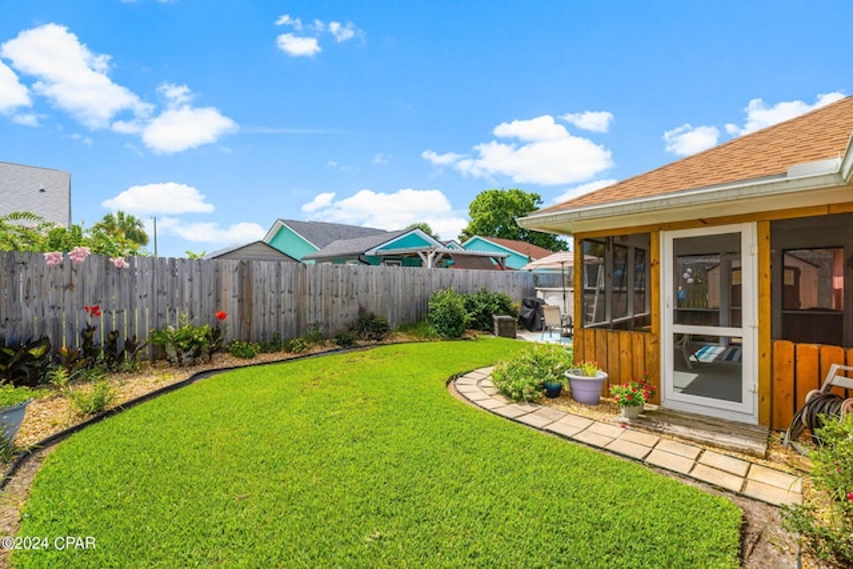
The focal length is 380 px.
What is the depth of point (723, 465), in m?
3.01
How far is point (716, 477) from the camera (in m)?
2.77
